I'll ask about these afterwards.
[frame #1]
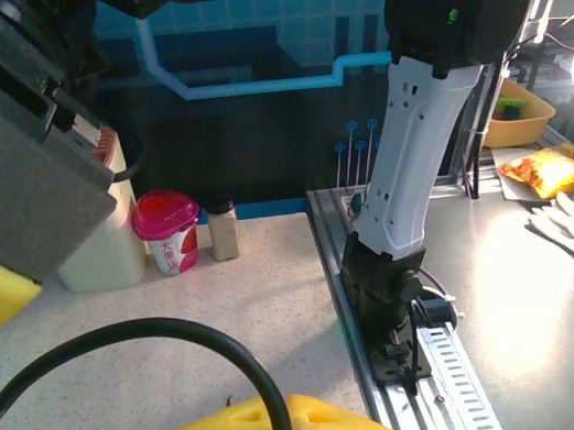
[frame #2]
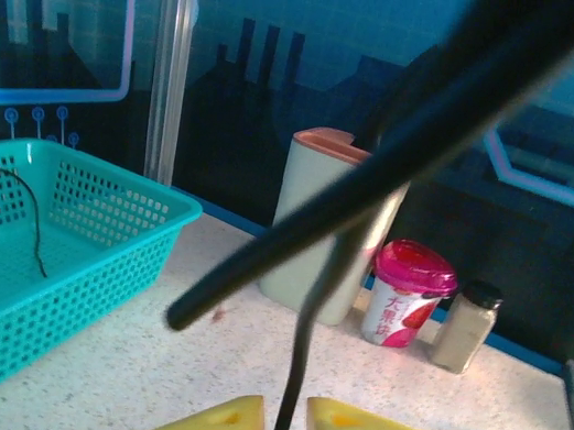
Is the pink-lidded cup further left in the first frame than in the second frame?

yes

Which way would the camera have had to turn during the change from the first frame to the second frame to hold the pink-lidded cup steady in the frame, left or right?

right

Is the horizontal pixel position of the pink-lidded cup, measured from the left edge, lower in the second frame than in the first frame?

no

